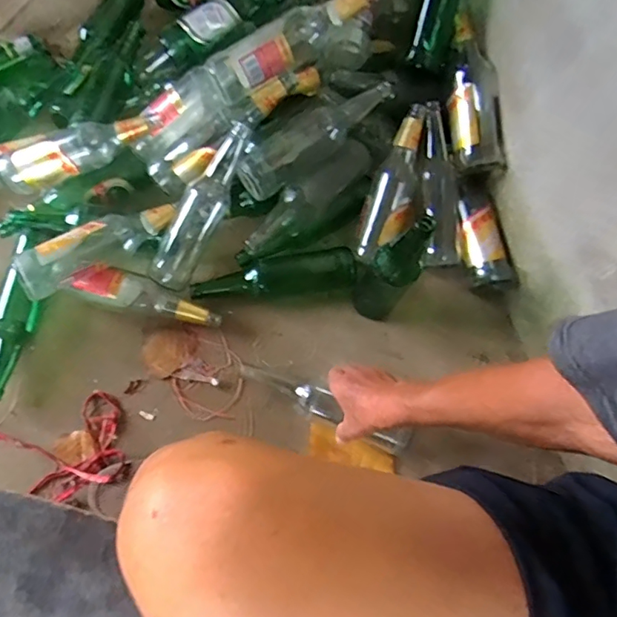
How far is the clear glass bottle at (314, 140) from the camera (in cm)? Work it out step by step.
Edge pixels: (244, 188), (386, 82)
Actual span ≈ 27.4 cm
Apparent span = √((386 - 244)² + (188 - 82)²) = 177 px
Focal length ≈ 510 px
Depth = focal length · actual span / apparent span = 510 · 27.4 / 177 = 78.9 cm
